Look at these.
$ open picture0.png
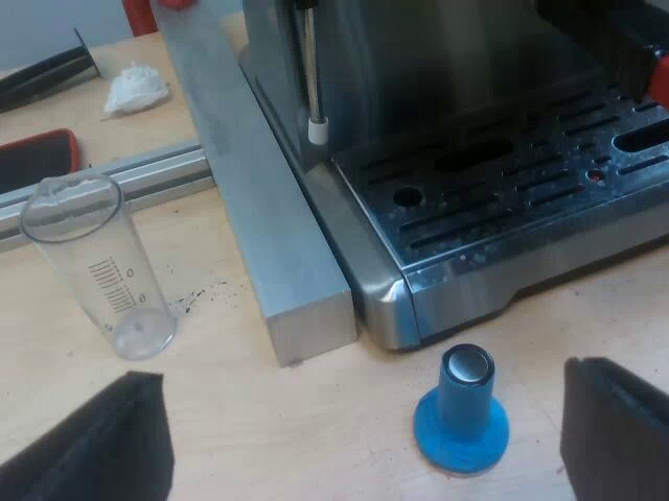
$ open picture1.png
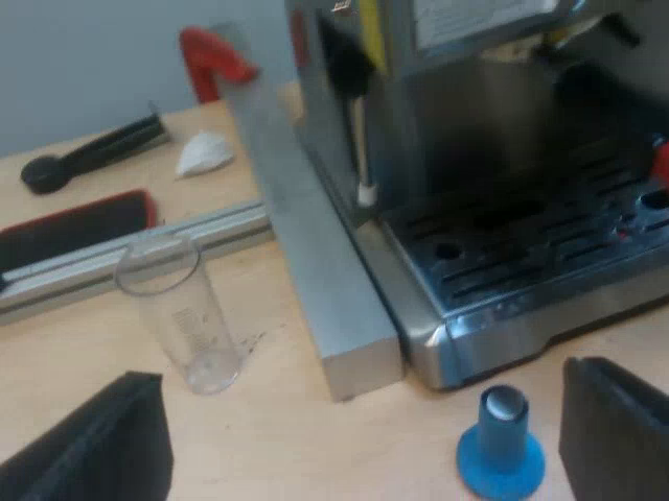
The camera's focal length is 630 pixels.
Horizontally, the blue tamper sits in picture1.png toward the right.
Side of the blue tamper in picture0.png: right.
